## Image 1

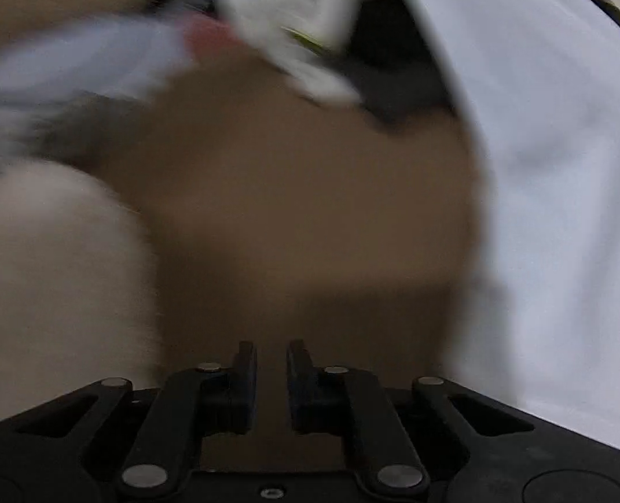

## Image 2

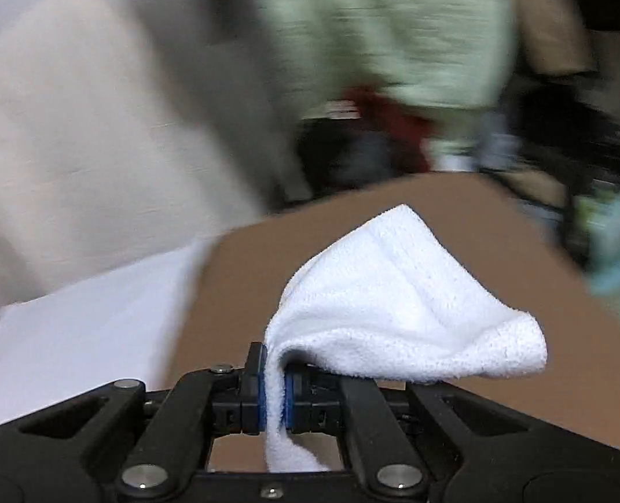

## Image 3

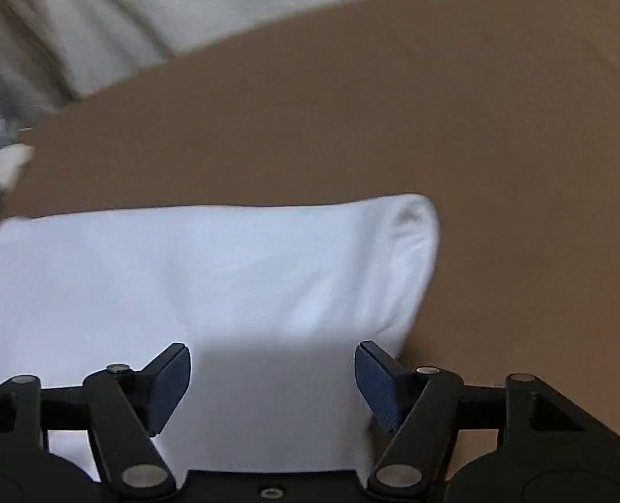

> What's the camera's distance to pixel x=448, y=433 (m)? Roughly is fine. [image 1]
0.07
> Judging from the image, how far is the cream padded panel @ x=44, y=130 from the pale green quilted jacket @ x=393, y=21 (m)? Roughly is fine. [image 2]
0.74
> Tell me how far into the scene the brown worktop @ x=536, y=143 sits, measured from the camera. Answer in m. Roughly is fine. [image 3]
0.22
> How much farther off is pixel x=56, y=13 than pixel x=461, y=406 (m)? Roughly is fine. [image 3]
0.67
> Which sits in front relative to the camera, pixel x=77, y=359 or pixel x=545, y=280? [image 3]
pixel x=545, y=280
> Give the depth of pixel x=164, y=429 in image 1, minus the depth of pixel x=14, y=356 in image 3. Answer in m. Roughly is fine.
-0.23
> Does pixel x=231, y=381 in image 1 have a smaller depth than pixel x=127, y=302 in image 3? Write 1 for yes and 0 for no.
1
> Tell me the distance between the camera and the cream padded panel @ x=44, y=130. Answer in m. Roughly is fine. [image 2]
0.74
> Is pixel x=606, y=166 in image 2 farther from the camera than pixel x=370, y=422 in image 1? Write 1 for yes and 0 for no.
1
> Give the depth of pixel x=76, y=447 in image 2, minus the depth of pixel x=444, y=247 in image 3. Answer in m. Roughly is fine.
-0.16
